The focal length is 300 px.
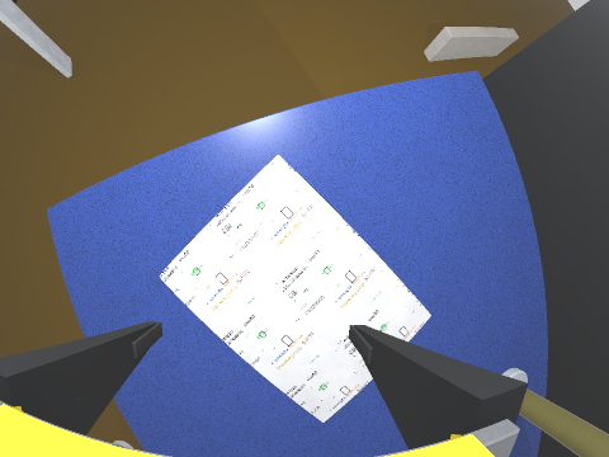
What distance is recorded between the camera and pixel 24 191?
108.9 centimetres

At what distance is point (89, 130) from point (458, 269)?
1.621 m

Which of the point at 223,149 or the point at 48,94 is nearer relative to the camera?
the point at 223,149

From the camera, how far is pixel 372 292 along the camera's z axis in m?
0.362

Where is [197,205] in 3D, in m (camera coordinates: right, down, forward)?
(-0.128, -0.028, 0.336)

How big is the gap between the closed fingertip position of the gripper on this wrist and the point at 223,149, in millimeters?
257

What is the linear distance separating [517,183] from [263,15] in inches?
59.59

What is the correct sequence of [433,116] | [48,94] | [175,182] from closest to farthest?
[175,182] < [433,116] < [48,94]

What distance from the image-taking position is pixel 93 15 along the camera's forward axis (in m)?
1.161

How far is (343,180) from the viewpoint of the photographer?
36.2 centimetres

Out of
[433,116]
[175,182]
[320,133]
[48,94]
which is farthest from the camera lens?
[48,94]

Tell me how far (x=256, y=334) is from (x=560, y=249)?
589 mm

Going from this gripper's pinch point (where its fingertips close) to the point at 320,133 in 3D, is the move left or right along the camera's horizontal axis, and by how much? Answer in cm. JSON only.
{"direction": "right", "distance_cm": 4.8}

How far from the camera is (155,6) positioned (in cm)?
122.3

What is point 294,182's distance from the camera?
13.89 inches

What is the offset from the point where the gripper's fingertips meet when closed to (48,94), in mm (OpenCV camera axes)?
(-1427, -847, 969)

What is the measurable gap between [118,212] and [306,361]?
0.305m

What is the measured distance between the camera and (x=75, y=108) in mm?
1148

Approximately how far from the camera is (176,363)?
32.5 cm

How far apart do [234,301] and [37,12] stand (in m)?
2.609

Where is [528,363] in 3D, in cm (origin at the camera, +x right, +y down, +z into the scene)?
(42.8, 24.8, 40.4)

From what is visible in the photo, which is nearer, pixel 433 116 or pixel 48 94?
pixel 433 116

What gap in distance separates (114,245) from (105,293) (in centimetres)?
6.6

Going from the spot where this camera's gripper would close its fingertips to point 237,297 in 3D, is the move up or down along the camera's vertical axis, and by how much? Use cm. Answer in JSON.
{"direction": "down", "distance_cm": 2.7}

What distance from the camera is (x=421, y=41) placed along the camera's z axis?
4.708ft

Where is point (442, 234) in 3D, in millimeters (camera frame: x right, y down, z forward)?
(191, 8, 379)
